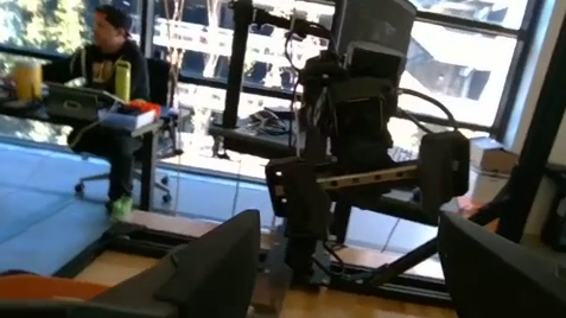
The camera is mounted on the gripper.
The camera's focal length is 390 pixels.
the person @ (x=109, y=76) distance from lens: 2.44 m
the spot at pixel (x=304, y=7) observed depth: 3.33 m
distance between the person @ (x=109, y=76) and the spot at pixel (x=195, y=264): 2.64 m
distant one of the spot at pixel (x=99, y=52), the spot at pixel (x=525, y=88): The spot at pixel (x=525, y=88)
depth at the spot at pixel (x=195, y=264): 0.07 m
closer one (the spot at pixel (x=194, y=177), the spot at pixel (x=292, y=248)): The spot at pixel (x=292, y=248)
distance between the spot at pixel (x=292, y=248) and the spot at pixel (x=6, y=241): 2.32 m
